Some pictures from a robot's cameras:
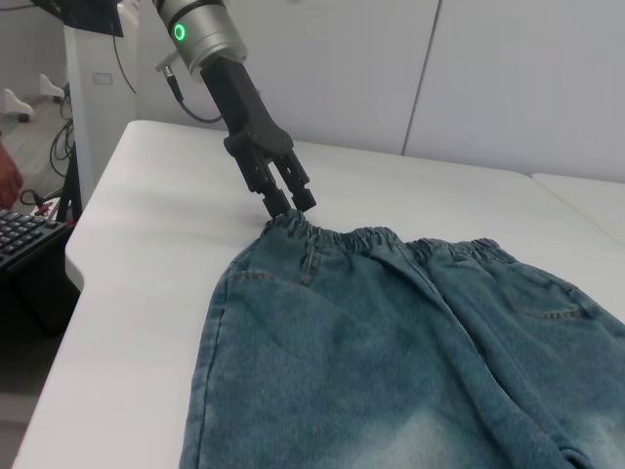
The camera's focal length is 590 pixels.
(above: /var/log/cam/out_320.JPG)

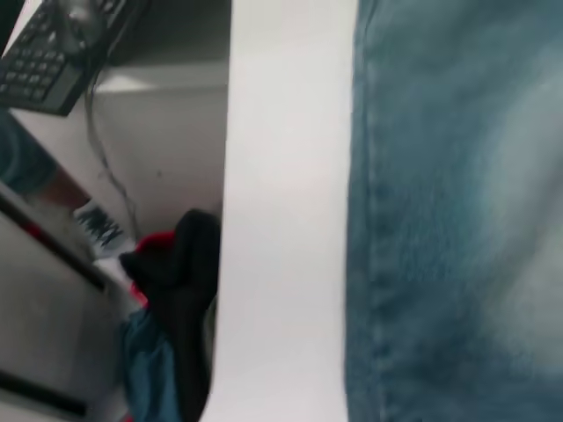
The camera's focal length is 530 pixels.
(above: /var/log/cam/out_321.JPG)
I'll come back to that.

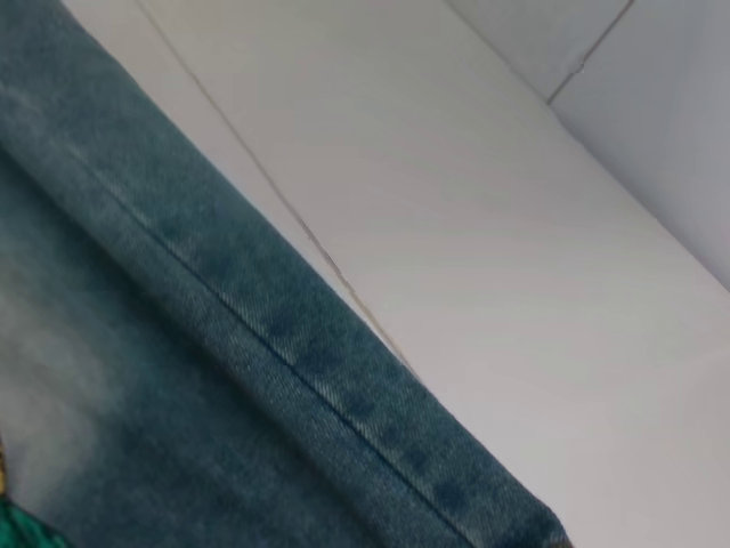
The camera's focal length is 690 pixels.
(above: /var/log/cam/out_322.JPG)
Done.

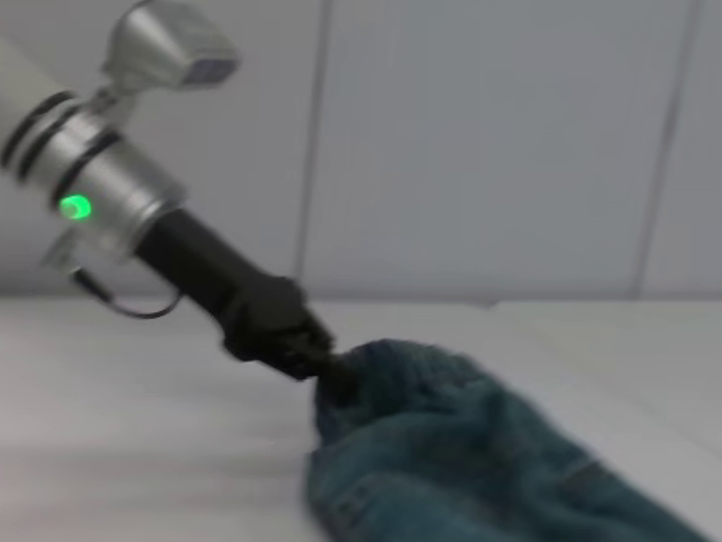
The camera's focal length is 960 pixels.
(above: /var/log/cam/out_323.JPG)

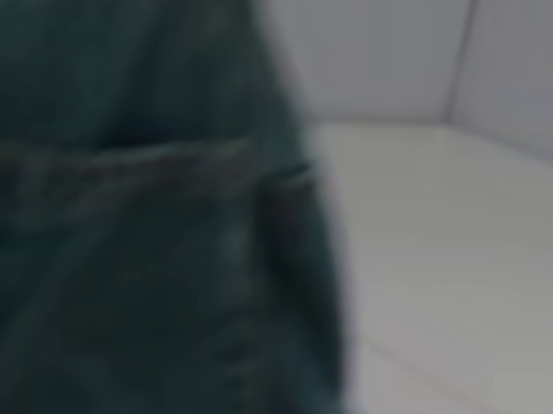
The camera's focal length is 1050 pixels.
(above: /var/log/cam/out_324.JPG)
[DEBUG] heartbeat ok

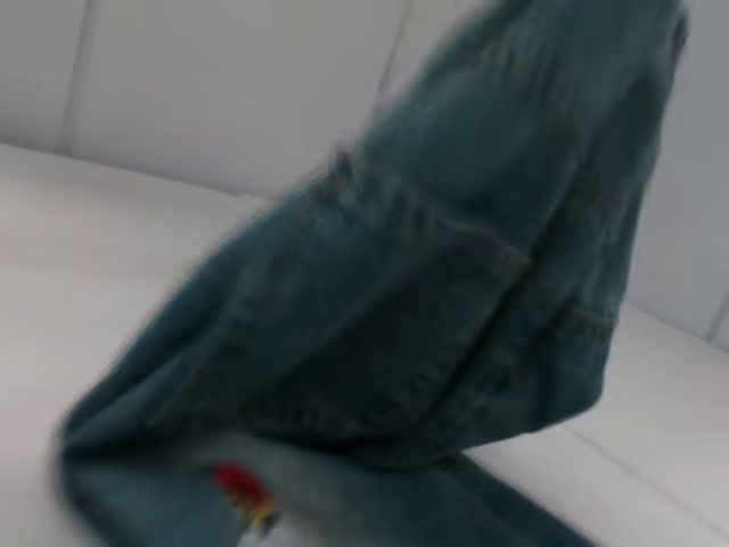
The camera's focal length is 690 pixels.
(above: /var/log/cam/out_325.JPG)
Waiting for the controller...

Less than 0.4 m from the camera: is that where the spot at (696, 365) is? No
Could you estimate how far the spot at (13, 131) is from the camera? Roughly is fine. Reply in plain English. Somewhere near 0.71 m.
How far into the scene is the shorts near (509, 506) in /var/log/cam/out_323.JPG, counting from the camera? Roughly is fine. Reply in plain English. About 0.52 m.
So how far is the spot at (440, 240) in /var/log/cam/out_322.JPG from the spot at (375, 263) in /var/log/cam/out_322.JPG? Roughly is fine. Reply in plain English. They're about 0.09 m apart.
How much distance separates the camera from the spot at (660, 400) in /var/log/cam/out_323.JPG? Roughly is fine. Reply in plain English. Estimated at 0.75 m.
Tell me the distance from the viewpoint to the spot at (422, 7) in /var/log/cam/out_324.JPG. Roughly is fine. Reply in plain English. Maybe 1.08 m.
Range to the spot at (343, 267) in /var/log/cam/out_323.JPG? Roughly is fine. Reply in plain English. It's 0.91 m away.
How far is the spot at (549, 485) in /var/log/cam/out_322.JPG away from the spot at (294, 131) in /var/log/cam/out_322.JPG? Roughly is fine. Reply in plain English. Roughly 0.30 m.
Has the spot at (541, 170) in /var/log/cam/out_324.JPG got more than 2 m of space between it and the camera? No
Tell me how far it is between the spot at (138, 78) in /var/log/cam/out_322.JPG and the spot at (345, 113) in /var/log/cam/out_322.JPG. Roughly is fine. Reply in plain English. Roughly 0.18 m.
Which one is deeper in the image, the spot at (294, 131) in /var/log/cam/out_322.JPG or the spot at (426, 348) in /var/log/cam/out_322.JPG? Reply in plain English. The spot at (294, 131) in /var/log/cam/out_322.JPG lies farther out.
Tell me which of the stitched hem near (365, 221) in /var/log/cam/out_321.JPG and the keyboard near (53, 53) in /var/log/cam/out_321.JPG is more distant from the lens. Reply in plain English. The keyboard, by depth.
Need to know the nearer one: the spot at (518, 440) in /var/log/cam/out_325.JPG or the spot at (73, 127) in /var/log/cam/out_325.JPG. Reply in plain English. The nearer one is the spot at (518, 440) in /var/log/cam/out_325.JPG.
